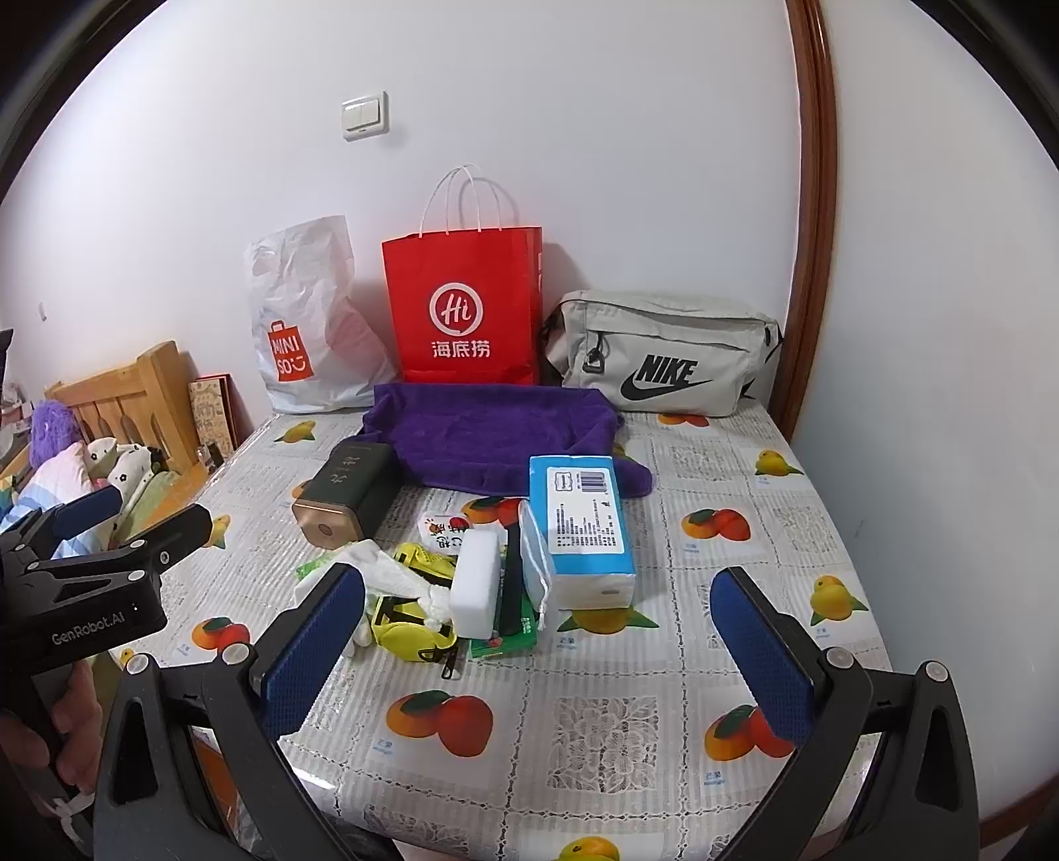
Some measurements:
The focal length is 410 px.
Check whether the camera can see a yellow pouch.

Yes.

Point to the purple towel.

(494, 434)

I want to know how far the blue tissue pack is from the camera. (in cm) Number only.

35.4

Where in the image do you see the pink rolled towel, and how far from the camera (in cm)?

Not in the image.

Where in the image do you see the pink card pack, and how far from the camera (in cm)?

Not found.

Give the pixel coordinates of the white sponge block.

(477, 580)

